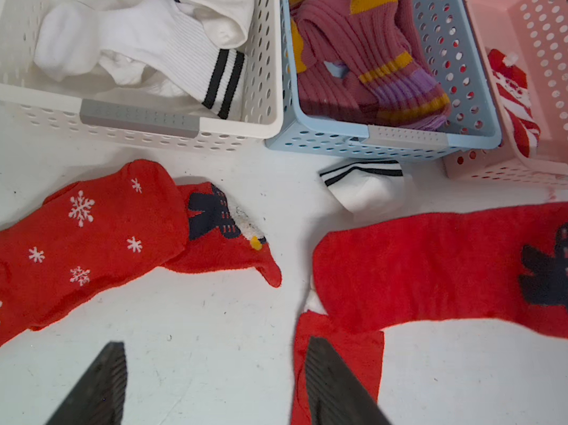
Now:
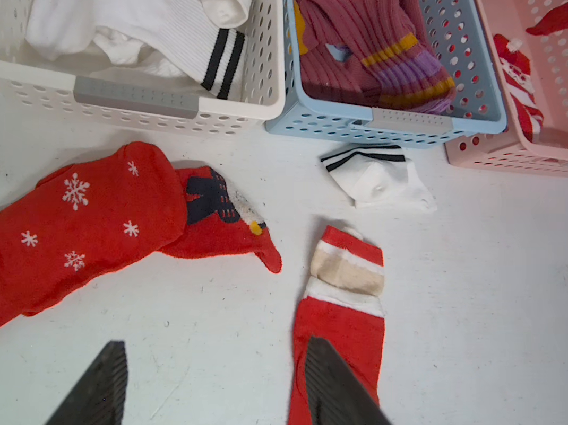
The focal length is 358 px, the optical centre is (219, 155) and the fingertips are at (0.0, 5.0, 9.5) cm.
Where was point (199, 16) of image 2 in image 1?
[200, 38]
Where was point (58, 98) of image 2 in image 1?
[65, 119]
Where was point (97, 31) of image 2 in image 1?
[102, 54]
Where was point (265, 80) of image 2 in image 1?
[264, 99]
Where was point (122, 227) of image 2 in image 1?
[126, 242]
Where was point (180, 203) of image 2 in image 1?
[182, 219]
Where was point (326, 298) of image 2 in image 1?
[326, 312]
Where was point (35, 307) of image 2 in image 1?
[42, 321]
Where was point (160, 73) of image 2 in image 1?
[162, 93]
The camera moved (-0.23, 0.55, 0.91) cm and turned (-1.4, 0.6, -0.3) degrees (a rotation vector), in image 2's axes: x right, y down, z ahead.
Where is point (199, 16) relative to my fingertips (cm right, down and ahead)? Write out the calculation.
Same point in image 1: (200, 38)
Lens distortion: small, but non-square pixels can throw off triangulation
Estimated depth ≈ 30.7 cm
Right of the camera ≈ -1.7 cm
Down from the camera ≈ -11.2 cm
Offset = (right, down, depth) − fingertips = (-1.7, -11.2, 30.7) − (0.0, 5.0, 9.5) = (-1.7, -16.2, 21.2) cm
Between the fingers? no
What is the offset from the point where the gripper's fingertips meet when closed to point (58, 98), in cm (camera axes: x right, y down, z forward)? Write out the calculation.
Same point in image 1: (65, 119)
Lens distortion: small, but non-square pixels can throw off triangulation
Estimated depth ≈ 25.8 cm
Right of the camera ≈ -11.6 cm
Down from the camera ≈ -3.9 cm
Offset = (right, down, depth) − fingertips = (-11.6, -3.9, 25.8) − (0.0, 5.0, 9.5) = (-11.6, -8.9, 16.3) cm
Between the fingers? no
